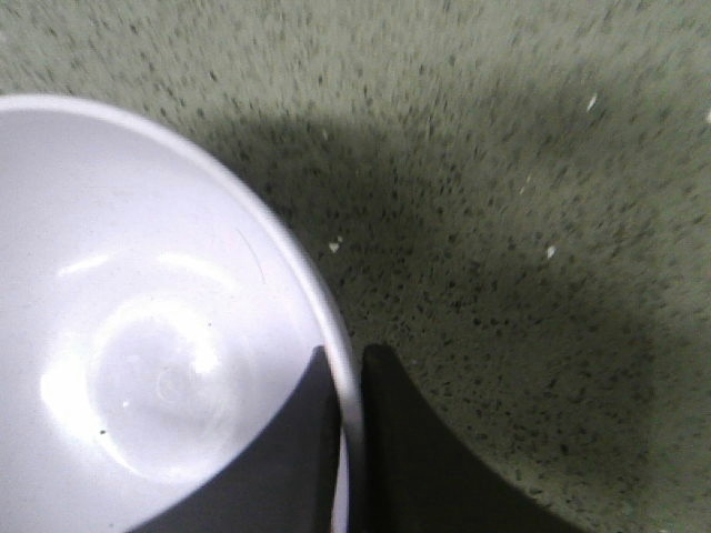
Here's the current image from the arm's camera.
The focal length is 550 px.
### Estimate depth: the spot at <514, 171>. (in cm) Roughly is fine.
19 cm

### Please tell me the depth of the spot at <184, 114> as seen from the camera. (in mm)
201 mm

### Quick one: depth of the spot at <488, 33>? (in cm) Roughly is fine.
20 cm

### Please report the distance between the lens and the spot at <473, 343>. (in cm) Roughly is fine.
19 cm

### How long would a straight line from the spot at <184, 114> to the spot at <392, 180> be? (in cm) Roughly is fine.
8 cm

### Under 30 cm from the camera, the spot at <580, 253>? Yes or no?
Yes

